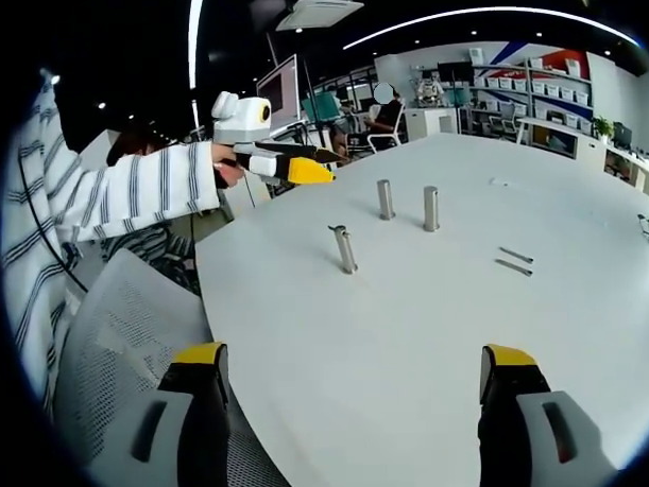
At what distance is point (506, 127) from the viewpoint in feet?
9.332

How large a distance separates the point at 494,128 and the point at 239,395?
5191 mm

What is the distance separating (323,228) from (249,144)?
19.2 centimetres

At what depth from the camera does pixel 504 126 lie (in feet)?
9.447

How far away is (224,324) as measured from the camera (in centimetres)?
25.6

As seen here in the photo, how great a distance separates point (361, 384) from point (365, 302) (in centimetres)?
9.2

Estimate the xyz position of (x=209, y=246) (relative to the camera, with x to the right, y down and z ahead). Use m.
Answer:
(-0.262, 0.006, 0.466)

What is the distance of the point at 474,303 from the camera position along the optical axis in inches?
7.17

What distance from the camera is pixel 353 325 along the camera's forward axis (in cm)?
21.0

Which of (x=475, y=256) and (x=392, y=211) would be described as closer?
(x=475, y=256)

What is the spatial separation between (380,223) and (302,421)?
298 mm

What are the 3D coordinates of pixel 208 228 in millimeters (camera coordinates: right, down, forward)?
(-1649, -216, 2896)

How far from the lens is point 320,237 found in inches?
14.45

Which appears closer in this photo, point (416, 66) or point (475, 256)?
point (475, 256)

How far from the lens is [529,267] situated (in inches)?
7.28

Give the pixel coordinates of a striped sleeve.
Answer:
(129, 196)

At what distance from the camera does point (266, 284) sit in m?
0.301

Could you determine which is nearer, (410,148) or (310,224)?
(310,224)

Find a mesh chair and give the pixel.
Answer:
(129, 351)
